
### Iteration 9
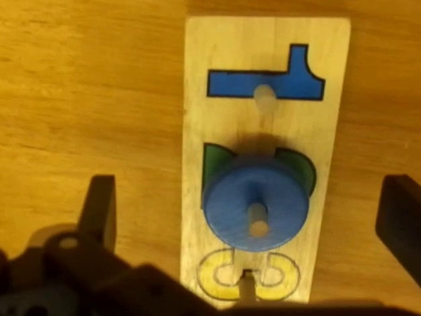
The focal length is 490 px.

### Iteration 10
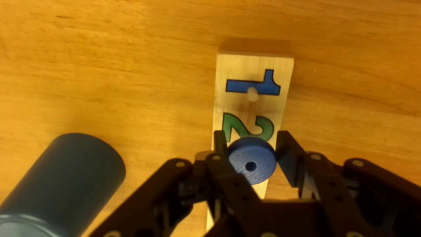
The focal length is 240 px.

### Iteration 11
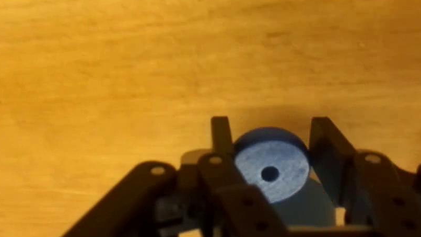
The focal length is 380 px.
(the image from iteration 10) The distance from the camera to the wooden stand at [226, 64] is 169 millimetres.
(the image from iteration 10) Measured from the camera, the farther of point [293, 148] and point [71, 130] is point [71, 130].
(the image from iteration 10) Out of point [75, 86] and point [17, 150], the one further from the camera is point [17, 150].
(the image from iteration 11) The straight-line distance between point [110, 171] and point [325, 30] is 185 millimetres.
